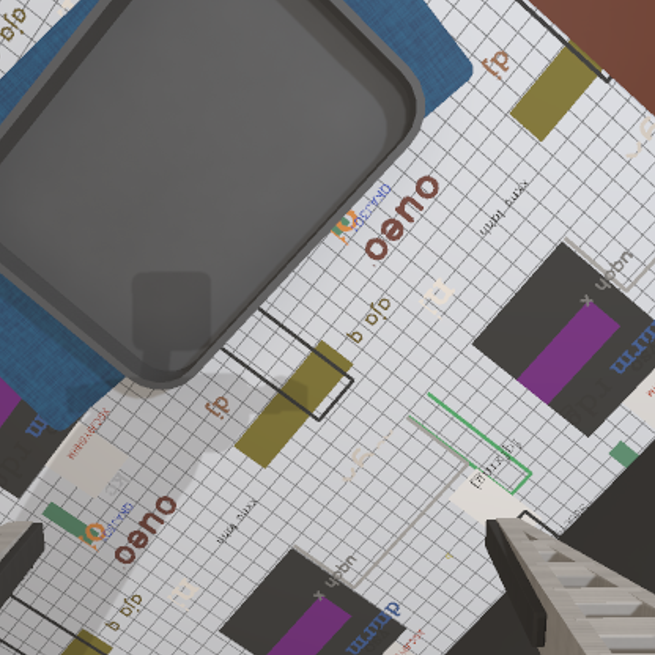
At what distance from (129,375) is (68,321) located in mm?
55

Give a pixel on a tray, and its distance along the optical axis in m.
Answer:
[188,144], 0.400 m

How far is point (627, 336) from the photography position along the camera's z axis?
0.446 m

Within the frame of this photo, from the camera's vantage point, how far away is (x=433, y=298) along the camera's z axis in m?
0.435

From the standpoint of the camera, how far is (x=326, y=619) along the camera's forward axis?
0.504 m

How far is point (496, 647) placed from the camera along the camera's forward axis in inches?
24.95

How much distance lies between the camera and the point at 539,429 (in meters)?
0.464

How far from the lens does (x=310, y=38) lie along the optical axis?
1.260 ft

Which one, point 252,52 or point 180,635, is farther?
point 180,635

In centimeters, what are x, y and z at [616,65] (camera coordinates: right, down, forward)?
(54.0, -49.0, 110.7)

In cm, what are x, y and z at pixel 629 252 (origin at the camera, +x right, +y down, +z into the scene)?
(21.5, -5.4, 43.0)

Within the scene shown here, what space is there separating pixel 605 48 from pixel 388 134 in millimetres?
930

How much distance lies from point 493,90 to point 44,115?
301 mm

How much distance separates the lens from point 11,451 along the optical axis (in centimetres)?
45.9

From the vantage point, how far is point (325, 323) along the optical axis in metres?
0.439

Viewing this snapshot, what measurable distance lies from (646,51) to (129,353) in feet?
3.700
